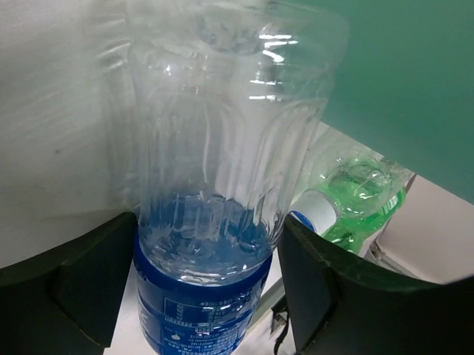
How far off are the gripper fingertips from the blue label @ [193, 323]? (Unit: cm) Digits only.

4.7

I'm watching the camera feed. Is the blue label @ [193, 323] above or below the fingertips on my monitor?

below

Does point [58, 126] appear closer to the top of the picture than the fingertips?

yes

